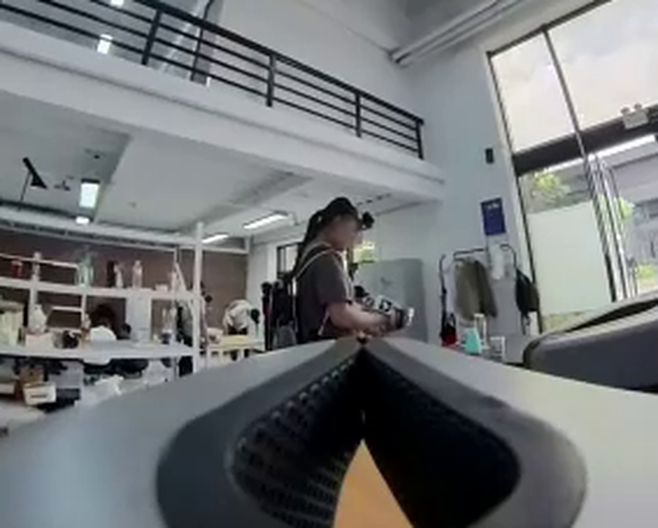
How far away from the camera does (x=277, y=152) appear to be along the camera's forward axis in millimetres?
3116

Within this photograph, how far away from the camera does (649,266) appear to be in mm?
2989

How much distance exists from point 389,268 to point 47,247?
5817 millimetres

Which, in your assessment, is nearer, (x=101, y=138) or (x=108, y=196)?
(x=101, y=138)

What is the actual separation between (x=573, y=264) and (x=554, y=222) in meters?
0.554

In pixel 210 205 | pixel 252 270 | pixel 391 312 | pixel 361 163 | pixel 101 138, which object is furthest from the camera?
pixel 252 270

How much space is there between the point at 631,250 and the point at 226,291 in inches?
248.92

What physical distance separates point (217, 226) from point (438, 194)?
12.288 ft

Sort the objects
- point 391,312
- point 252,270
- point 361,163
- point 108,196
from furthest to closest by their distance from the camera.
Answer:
point 252,270 > point 108,196 > point 361,163 > point 391,312

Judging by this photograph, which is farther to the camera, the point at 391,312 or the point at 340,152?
the point at 340,152

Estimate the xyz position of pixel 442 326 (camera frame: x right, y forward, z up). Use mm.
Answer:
(1431, 4438, -838)

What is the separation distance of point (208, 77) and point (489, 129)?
11.610ft

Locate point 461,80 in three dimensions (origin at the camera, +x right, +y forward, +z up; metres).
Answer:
(1.941, 4.390, 2.626)

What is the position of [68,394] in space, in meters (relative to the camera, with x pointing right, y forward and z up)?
(-1.881, 2.332, -1.036)

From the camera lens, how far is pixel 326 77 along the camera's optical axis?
3.747m

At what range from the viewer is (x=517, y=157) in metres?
4.003

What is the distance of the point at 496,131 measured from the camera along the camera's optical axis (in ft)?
13.224

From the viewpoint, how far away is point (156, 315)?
23.186 feet

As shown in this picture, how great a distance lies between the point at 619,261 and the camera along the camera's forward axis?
10.510ft

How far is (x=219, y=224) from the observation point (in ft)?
19.392

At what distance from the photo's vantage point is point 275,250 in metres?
6.499

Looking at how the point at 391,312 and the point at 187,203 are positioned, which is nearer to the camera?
the point at 391,312

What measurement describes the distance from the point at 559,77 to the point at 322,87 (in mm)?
3088
